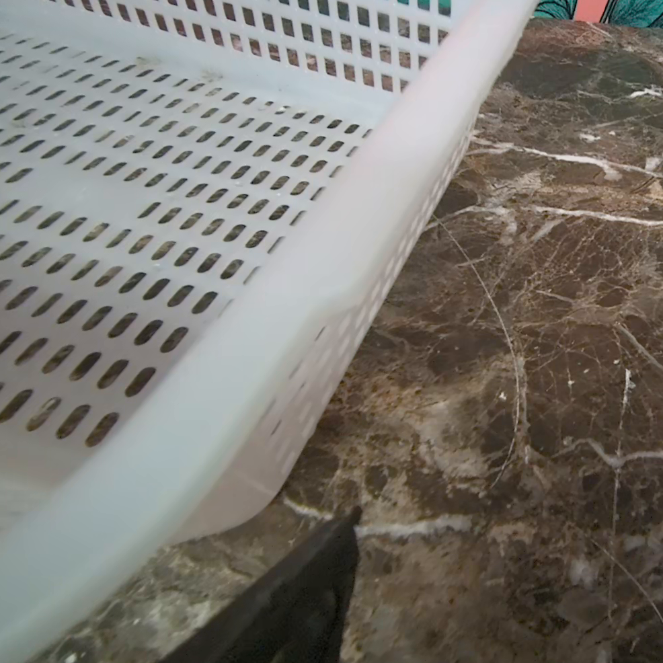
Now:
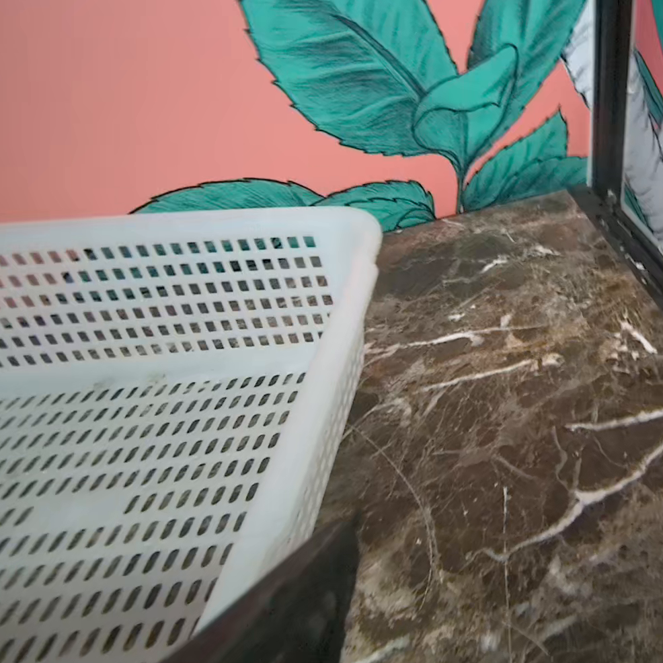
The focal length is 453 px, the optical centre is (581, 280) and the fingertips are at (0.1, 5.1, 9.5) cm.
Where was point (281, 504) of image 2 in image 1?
[341, 274]
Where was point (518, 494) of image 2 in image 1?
[644, 385]
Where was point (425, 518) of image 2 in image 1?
[516, 369]
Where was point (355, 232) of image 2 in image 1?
out of view
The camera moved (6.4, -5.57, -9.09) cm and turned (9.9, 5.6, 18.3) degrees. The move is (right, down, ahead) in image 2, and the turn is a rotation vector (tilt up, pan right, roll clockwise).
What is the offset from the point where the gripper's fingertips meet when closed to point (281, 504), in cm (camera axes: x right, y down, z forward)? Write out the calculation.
In image 1: (341, 274)
Lens distortion: small, but non-square pixels can throw off triangulation
Depth ≈ 16.7 cm
Right of the camera ≈ -11.1 cm
Down from the camera ≈ 7.7 cm
From the fingertips = (right, down, depth) − fingertips = (-11.1, 7.7, 16.7) − (0.1, 5.1, 9.5) = (-11.2, 2.6, 7.2) cm
Between the fingers? no
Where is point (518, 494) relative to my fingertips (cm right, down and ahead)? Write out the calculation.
In image 1: (644, 385)
Lens distortion: small
With the camera's turn undone = (644, 385) rotated by (-9.9, -5.6, -18.3) degrees = (646, 449)
Parallax in x = 646 − 518 = 128 px
Pixels from centre = 646 − 581 = 65 px
Depth = (focal length × move right − pixels from centre × move ahead) / parallax = (453 × 6.4 − 65 × (-9.09)) / 128 = (2899.2 − (-590.85)) / 128 = 3490.05 / 128 = 27.3 cm
Right of the camera ≈ -3.8 cm
Down from the camera ≈ 12.0 cm
From the fingertips = (right, down, depth) − fingertips = (-3.8, 12.0, 27.3) − (0.1, 5.1, 9.5) = (-3.9, 6.9, 17.8) cm
Between the fingers? no
